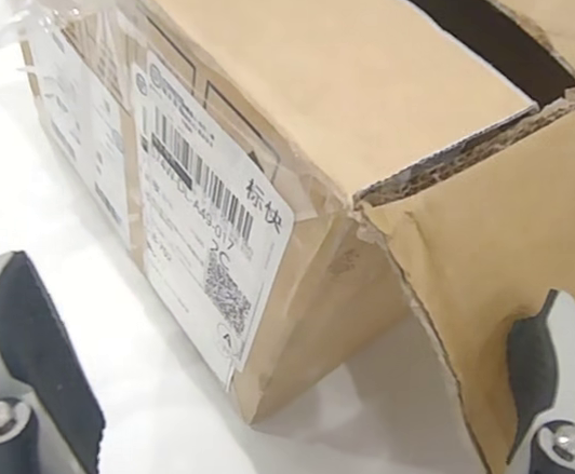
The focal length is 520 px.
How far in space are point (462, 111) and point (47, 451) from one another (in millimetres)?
126

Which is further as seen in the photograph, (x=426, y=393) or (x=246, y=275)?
(x=426, y=393)

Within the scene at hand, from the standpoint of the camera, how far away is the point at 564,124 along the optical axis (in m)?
0.158

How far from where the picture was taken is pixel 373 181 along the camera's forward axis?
12.2 centimetres

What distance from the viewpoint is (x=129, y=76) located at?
0.593 ft

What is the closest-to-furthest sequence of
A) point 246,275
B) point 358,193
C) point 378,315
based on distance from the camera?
point 358,193, point 246,275, point 378,315

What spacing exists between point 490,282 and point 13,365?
103 mm

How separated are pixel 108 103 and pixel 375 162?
12.9cm

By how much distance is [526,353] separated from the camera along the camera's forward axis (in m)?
0.108

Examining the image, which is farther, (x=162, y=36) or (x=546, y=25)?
(x=546, y=25)

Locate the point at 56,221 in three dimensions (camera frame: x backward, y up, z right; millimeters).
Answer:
(-290, 9, -131)

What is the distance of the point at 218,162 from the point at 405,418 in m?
0.182

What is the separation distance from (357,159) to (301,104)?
2.2 cm

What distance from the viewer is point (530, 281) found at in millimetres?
129

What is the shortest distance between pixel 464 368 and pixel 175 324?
185 millimetres

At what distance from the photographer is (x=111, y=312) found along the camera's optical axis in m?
0.267

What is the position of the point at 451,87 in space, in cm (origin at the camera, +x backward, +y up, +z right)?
(-14.7, 4.2, 4.6)

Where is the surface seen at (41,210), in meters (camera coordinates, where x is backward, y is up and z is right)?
(-0.293, 0.016, -0.140)

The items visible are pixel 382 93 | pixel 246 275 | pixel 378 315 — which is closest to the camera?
pixel 382 93

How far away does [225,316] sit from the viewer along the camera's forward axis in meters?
0.206

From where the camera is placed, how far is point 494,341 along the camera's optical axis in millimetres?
120

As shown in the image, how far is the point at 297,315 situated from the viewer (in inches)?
6.42
